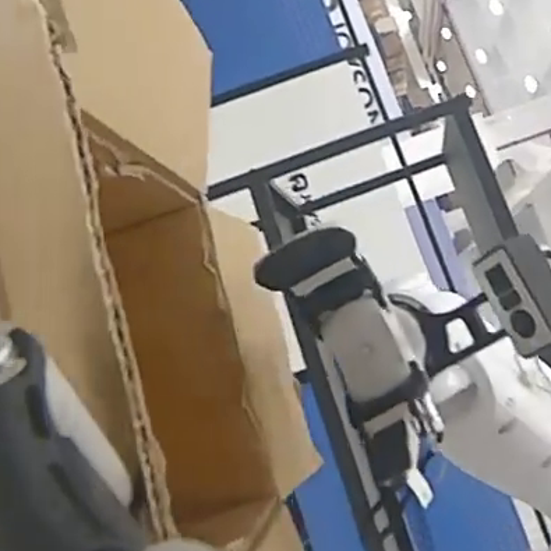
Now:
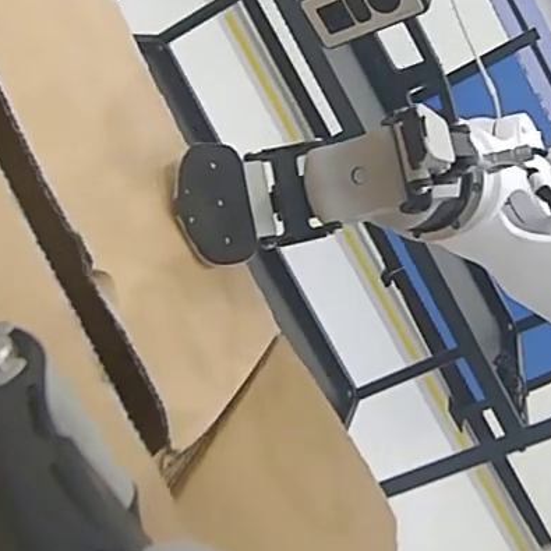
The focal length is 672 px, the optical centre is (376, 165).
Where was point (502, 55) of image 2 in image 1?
hidden
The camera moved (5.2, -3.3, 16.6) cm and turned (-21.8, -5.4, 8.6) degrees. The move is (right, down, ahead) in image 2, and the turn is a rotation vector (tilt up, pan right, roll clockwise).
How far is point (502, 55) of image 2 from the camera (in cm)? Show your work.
In image 1: hidden, so can't triangulate
Depth ≈ 286.9 cm
